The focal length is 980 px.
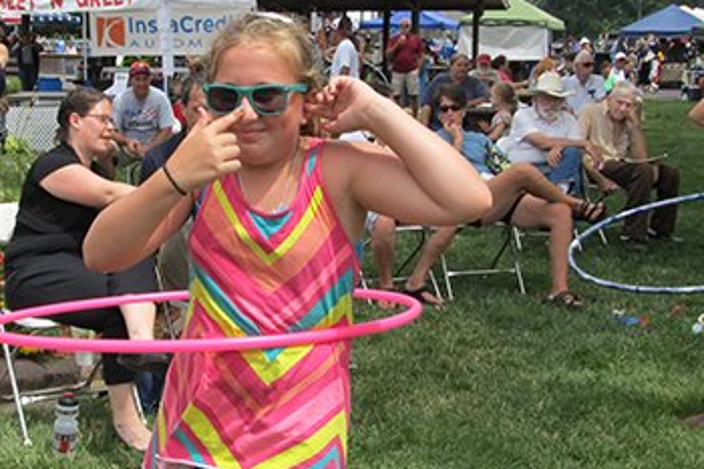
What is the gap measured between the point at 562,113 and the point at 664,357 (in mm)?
3282

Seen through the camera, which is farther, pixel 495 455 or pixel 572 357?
pixel 572 357

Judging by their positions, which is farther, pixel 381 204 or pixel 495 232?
pixel 495 232

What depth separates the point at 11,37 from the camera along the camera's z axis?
25.0 meters

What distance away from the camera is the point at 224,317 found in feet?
6.65

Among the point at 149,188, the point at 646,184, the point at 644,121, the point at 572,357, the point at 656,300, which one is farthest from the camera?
the point at 644,121

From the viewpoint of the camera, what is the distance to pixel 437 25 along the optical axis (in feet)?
144

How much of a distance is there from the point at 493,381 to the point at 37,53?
56.5ft

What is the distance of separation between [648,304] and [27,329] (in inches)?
183

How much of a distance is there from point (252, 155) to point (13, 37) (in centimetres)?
2470

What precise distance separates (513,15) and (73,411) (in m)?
33.1

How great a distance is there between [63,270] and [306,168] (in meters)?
3.04

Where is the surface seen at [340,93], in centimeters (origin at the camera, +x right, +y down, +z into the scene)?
(-2, -29, 205)

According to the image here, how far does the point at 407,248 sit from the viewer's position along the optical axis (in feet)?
30.3

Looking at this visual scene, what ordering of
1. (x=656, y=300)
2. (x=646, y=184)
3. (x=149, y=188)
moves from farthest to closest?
(x=646, y=184)
(x=656, y=300)
(x=149, y=188)

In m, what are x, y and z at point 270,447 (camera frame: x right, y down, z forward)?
(-0.16, 0.42, 1.92)

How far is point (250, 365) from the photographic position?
6.45 feet

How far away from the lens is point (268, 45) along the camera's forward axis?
199 centimetres

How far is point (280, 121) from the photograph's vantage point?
2004mm

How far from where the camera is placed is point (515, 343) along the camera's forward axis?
6.54 meters

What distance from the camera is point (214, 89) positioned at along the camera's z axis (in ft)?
6.44

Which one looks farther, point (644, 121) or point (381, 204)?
point (644, 121)

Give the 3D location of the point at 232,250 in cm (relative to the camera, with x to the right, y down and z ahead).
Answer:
(-25, 3, 202)
